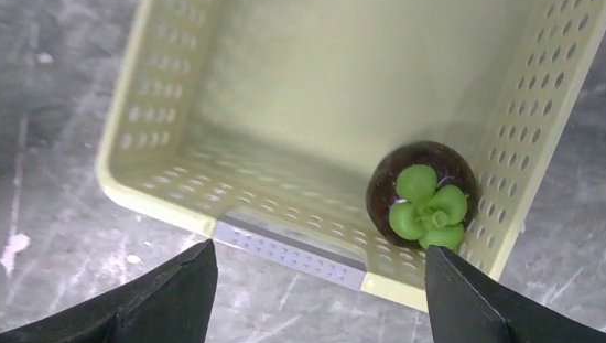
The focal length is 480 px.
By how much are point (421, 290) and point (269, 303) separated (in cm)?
13.0

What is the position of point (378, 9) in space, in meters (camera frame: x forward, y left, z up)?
(0.302, -0.048, 0.101)

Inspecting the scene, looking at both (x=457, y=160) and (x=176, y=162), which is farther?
(x=176, y=162)

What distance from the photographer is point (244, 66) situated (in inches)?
12.33

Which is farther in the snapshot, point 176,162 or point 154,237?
point 154,237

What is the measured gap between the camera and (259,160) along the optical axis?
0.319 meters

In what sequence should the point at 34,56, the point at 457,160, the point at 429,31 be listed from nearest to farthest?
the point at 457,160 < the point at 429,31 < the point at 34,56

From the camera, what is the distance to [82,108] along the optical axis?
32.6cm

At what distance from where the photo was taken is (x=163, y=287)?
0.106m

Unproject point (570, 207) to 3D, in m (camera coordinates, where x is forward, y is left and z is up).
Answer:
(0.308, -0.181, -0.024)

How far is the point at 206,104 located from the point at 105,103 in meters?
0.067

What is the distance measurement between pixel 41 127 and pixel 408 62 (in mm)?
244

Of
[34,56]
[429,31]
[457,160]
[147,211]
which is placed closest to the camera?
[147,211]

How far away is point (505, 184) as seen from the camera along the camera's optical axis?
25.3 cm

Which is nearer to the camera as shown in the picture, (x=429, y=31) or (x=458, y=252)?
(x=458, y=252)

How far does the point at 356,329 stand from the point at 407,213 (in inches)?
4.64

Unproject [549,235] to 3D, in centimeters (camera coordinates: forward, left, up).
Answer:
(31.1, -16.8, -4.3)

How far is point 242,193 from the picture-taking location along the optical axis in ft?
0.970

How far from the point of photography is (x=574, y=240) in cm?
31.1

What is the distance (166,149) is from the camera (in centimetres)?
30.3

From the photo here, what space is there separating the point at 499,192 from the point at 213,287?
176mm

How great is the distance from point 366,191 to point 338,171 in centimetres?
3.6

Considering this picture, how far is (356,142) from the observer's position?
312mm
